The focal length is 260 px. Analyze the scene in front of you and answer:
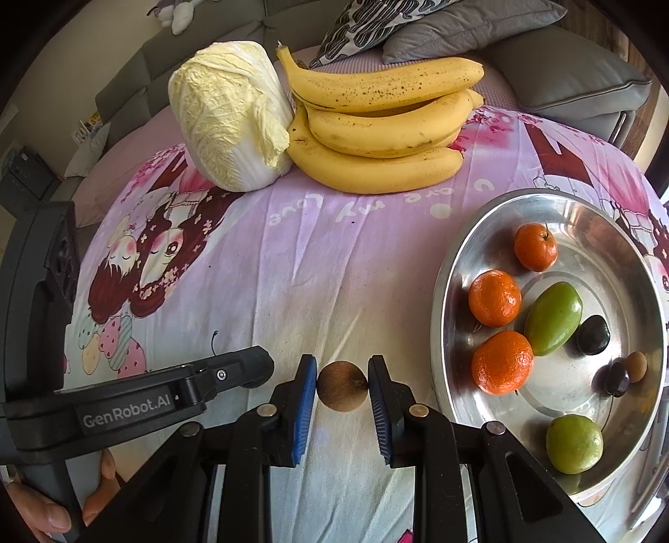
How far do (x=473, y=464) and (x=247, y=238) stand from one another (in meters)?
0.25

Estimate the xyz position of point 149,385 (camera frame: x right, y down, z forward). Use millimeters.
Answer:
(-60, 29, 61)

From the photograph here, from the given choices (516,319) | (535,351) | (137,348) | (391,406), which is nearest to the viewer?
(391,406)

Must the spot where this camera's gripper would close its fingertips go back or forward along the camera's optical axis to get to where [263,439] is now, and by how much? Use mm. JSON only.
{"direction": "back", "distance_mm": 61}

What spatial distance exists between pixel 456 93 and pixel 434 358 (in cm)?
23.3

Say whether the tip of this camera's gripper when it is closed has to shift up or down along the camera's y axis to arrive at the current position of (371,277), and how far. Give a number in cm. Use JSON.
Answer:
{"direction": "up", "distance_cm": 4.9}

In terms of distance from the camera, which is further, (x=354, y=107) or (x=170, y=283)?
(x=170, y=283)

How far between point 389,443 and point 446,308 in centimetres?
9.5

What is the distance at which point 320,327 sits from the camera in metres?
0.19

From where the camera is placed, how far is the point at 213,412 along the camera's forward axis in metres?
0.18

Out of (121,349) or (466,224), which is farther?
(121,349)

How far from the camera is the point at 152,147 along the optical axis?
1.664 feet

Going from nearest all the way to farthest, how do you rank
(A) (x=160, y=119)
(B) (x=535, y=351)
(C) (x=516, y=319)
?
(B) (x=535, y=351), (C) (x=516, y=319), (A) (x=160, y=119)

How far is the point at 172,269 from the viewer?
0.25 metres

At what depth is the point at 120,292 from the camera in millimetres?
274

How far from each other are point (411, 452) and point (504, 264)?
0.538 feet

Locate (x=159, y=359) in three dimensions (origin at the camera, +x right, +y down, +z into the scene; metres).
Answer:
(-0.186, 0.067, 0.211)

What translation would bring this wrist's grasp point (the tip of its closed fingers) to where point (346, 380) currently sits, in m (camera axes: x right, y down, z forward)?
(0.002, 0.004, -0.012)

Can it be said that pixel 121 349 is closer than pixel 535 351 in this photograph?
No

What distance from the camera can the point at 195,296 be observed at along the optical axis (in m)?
0.23

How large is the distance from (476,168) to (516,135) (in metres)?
0.11

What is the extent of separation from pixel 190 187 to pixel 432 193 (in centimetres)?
32.7

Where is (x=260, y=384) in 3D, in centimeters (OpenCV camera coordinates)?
(-5.4, 6.1, 16.1)

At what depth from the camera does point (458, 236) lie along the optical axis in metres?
0.15

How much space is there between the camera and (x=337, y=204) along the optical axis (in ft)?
0.75

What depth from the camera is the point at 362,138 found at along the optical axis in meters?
0.18

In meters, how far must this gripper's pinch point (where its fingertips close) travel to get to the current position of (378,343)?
0.05
